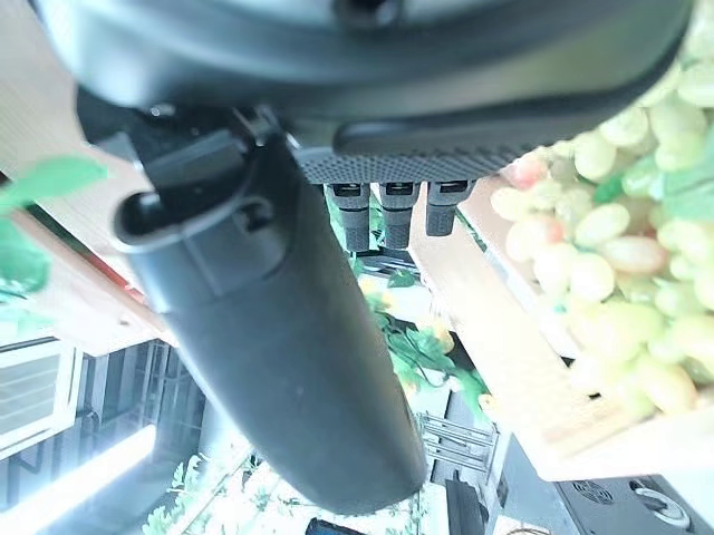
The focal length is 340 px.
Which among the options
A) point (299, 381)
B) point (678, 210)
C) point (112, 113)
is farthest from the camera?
point (678, 210)

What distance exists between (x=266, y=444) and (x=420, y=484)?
0.058m

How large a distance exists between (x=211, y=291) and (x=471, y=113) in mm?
52

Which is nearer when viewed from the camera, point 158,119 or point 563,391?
point 158,119

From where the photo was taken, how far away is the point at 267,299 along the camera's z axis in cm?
6.1

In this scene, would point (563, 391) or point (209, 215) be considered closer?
point (209, 215)

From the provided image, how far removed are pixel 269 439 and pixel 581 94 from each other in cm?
8.7

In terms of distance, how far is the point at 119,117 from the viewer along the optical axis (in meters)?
0.050

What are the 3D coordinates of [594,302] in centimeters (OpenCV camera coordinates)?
(12.8, 1.3, 17.6)

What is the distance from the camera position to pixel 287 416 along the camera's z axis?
0.240 feet

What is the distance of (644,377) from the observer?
161mm

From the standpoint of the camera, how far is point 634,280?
0.532 feet

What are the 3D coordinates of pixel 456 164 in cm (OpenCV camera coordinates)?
(2.8, -3.0, 8.8)

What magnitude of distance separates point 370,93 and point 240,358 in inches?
2.05

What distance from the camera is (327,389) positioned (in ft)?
0.241

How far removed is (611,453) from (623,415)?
33 millimetres

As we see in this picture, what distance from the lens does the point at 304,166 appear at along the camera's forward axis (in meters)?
0.088

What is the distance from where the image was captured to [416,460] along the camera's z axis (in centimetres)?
10.2

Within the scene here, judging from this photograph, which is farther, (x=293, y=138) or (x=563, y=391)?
(x=563, y=391)

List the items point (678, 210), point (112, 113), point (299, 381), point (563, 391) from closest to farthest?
point (112, 113) → point (299, 381) → point (678, 210) → point (563, 391)

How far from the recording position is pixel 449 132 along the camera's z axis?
5.7 cm

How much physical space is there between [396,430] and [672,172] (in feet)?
0.542

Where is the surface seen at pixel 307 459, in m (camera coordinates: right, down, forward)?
(-0.010, 0.042, 0.078)
